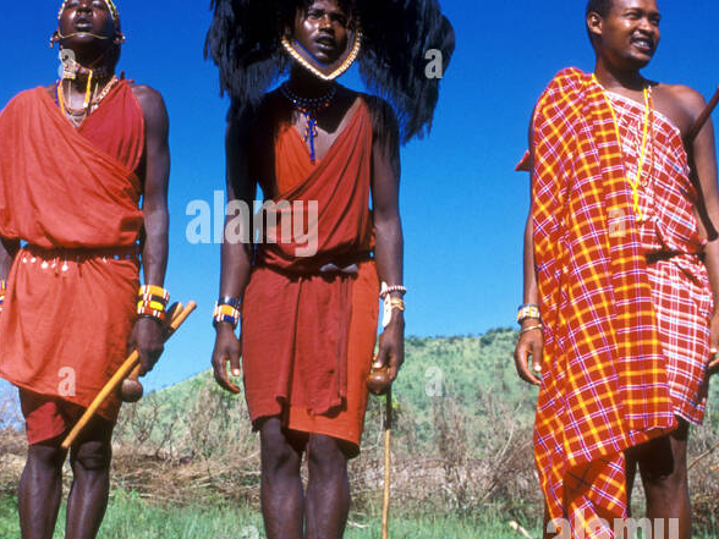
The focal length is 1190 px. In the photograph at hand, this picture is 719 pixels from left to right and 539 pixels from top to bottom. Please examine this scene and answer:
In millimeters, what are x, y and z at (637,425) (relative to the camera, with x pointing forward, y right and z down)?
(4024, 909, 515)

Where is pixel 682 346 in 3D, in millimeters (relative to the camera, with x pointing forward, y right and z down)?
(4080, 1068, 256)

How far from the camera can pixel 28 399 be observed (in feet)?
14.5

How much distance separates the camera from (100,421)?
440 centimetres

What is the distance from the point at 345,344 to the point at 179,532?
5558mm

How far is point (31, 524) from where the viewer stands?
425 cm

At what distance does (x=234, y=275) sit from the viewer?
454 centimetres

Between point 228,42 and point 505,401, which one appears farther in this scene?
point 505,401

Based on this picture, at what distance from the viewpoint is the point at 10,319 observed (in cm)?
445

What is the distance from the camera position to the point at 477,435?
15.3m

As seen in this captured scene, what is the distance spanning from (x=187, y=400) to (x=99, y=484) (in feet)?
38.0

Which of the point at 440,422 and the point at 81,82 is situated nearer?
the point at 81,82

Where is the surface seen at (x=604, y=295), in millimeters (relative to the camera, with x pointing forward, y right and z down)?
(4158, 829, 88)

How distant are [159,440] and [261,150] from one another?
33.6 feet

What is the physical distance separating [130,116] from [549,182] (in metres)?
1.62

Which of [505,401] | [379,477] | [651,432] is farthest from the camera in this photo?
[505,401]

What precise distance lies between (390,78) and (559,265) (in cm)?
107

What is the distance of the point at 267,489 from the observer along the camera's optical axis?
4.37 m

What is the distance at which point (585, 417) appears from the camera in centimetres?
414

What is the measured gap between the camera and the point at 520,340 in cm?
453

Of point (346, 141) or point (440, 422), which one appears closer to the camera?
point (346, 141)

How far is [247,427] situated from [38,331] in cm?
944

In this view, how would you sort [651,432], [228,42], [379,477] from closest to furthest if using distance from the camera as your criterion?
[651,432] < [228,42] < [379,477]
